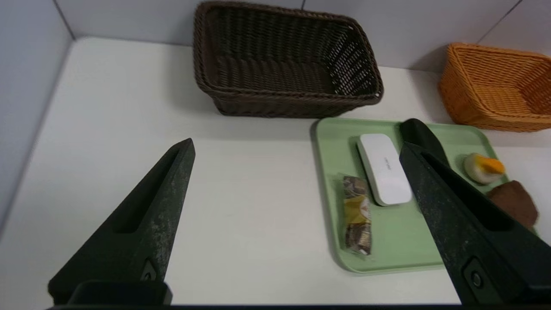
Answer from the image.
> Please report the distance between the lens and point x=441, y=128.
56.2 cm
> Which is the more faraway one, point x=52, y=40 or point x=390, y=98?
point x=390, y=98
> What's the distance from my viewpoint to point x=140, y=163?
40.4 cm
